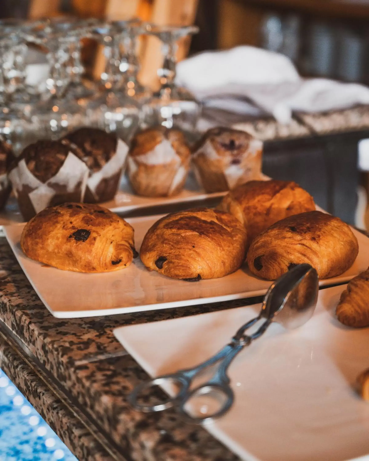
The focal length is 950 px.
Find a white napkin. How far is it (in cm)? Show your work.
Pixel: (235, 68)
Edge pixels: (177, 72), (293, 65)
Size in the image = sqrt((293 - 177)^2 + (72 - 65)^2) = 116 px
Real size: about 21.1 cm
Depth = focal length * real size / size in the image = 950 * 21.1 / 116 = 172.8 cm
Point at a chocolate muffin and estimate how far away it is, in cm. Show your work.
Pixel: (47, 176)
Edge pixels: (15, 193), (80, 159)
Size in the image = sqrt((80 - 15)^2 + (193 - 159)^2) = 73 px
Real size: about 7.9 cm
Depth = focal length * real size / size in the image = 950 * 7.9 / 73 = 102.8 cm
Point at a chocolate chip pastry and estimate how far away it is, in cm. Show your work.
Pixel: (79, 239)
Edge pixels: (22, 233), (133, 244)
Size in the image = sqrt((133 - 22)^2 + (244 - 233)^2) = 112 px
Real size: about 10.5 cm
Depth = focal length * real size / size in the image = 950 * 10.5 / 112 = 89.1 cm
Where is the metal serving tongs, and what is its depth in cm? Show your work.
Pixel: (218, 388)
Edge pixels: (147, 412), (316, 276)
Size in the image = sqrt((316 - 147)^2 + (412 - 276)^2) = 217 px
Real size: about 16.6 cm
Depth = focal length * real size / size in the image = 950 * 16.6 / 217 = 72.7 cm
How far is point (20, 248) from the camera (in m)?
0.930
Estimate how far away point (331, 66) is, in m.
2.225
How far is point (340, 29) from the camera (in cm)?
219.9
